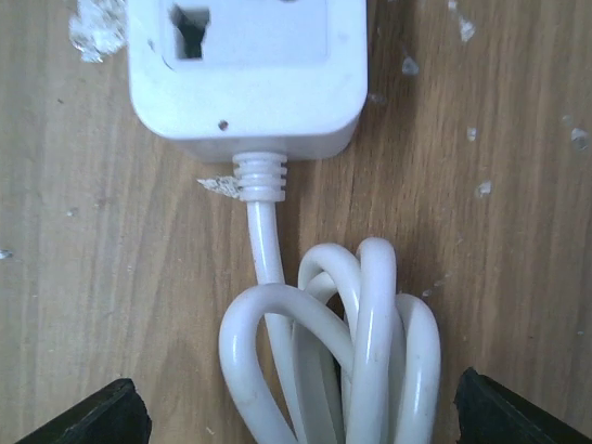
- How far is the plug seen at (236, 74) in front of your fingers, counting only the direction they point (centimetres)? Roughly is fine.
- 2 cm.
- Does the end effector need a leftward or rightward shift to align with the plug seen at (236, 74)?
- Left.
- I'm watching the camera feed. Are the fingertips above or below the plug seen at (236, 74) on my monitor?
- Below.
